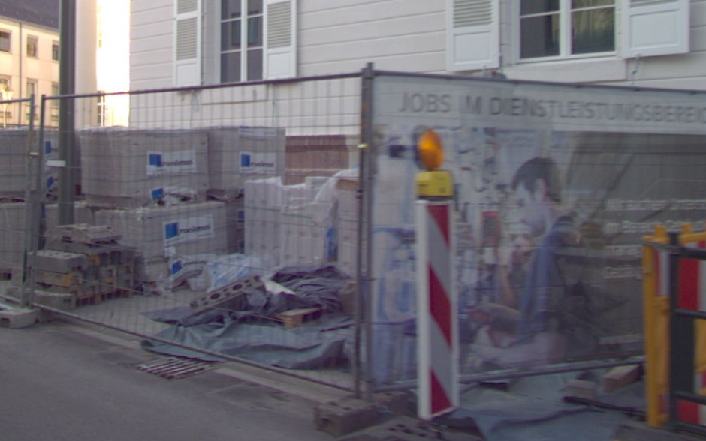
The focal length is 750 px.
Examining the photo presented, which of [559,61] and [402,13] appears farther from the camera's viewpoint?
[402,13]

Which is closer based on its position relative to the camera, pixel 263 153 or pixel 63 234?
pixel 63 234

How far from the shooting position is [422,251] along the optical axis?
6.95 meters

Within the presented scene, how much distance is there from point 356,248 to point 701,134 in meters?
3.13

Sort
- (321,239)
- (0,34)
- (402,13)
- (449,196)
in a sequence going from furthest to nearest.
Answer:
(0,34), (402,13), (321,239), (449,196)

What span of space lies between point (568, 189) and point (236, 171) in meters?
4.73

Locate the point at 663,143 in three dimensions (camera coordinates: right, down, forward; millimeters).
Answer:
(1993, -506, 5283)

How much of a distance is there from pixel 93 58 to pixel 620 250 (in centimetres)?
2039

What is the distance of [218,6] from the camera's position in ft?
44.0

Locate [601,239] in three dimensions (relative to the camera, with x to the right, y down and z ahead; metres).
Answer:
(1.52, 0.10, 5.06)

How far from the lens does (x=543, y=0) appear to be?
10224mm

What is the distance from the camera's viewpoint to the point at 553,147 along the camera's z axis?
191 inches

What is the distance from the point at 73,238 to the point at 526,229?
449 centimetres

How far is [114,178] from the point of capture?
7.70m

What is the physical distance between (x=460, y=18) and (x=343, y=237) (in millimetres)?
4414

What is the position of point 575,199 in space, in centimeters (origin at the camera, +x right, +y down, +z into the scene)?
(134, -14, 493)

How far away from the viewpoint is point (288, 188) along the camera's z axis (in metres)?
7.82

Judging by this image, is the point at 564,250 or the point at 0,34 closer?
the point at 564,250

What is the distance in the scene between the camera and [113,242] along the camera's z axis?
23.6 ft

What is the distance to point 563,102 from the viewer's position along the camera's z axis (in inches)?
192

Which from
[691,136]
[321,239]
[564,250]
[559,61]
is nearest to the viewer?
[564,250]

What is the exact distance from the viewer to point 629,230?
521 centimetres

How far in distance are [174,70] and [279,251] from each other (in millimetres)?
6487
